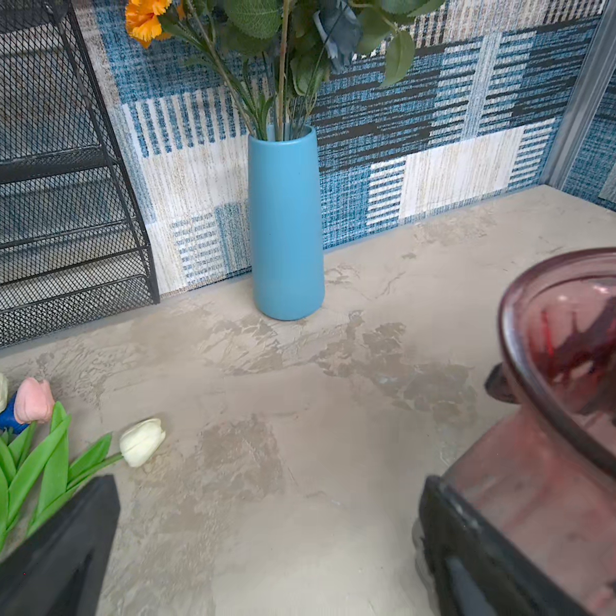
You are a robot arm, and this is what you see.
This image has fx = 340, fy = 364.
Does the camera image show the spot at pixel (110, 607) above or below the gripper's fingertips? below
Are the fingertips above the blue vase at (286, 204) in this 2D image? no
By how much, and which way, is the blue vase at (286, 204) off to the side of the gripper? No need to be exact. right 1 inch
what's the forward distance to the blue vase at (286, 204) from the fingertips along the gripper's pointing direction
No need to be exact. 12 inches
